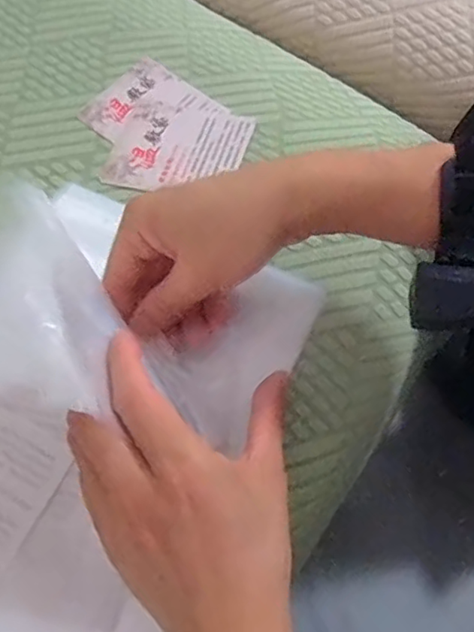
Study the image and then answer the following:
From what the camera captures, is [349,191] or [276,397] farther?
[276,397]

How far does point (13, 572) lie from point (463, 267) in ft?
0.957

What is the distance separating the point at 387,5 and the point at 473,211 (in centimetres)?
27.9

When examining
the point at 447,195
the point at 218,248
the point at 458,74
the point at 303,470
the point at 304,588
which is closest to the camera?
the point at 447,195

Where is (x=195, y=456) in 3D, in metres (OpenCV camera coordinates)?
(-0.018, 0.063, 0.286)

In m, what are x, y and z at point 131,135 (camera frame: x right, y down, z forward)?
(-0.081, -0.139, 0.449)

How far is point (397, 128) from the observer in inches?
17.61

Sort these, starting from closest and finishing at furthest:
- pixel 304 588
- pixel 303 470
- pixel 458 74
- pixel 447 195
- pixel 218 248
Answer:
pixel 447 195 < pixel 218 248 < pixel 303 470 < pixel 458 74 < pixel 304 588

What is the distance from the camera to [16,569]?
35.5cm

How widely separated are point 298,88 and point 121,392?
0.957ft

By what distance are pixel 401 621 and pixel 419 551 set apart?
7.7 cm

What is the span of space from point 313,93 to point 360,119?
0.149ft

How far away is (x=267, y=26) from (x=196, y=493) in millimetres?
407

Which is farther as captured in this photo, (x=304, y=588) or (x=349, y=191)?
(x=304, y=588)

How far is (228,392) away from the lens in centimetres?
37.2

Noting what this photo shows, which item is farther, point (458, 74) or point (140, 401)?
point (458, 74)

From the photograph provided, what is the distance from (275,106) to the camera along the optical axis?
0.444m

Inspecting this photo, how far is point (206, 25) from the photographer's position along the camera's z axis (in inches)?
19.54

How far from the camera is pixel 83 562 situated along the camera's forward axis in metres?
0.351

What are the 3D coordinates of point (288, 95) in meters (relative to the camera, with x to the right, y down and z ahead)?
(0.041, -0.176, 0.452)

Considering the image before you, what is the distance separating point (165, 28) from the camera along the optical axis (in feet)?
1.610

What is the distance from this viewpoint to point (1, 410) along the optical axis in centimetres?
38.2

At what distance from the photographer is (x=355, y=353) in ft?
1.256
